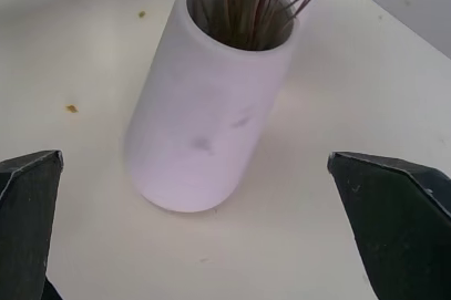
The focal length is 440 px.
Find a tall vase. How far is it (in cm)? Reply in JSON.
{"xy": [207, 94], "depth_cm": 20.1}
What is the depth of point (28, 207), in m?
0.079
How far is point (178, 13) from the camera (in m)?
0.192
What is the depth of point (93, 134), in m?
0.314
